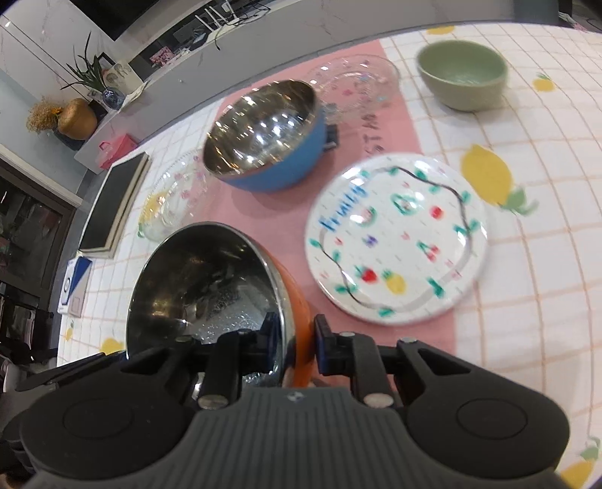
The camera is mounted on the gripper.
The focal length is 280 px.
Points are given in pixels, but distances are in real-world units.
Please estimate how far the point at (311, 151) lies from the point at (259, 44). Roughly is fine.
1290 mm
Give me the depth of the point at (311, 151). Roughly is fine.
230 mm
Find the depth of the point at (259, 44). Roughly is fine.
1096 mm
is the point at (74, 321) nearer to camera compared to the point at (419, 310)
nope
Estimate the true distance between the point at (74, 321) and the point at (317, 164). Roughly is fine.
534 mm
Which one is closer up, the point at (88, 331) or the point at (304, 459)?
the point at (304, 459)
